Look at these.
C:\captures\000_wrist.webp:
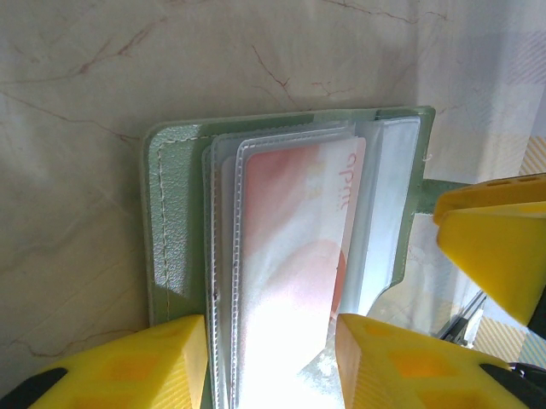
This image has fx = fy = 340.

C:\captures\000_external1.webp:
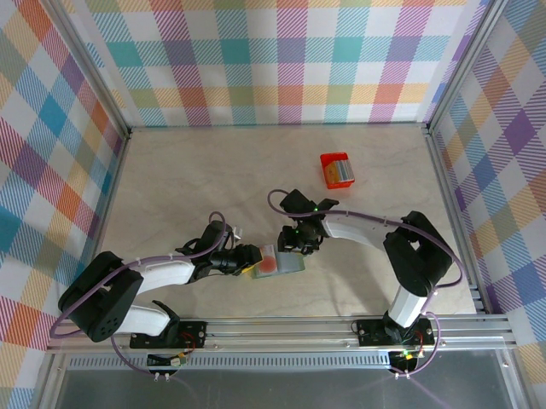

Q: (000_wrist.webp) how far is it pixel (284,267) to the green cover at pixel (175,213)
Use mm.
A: 42
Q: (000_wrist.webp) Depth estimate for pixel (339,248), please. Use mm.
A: 126
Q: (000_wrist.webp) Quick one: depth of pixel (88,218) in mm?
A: 69
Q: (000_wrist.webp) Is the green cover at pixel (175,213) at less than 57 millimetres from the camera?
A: nope
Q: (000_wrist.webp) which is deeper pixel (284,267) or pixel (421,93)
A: pixel (421,93)
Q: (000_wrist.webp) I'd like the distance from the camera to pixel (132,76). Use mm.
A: 68
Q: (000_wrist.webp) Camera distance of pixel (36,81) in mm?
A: 57
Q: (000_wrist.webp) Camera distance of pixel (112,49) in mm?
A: 64
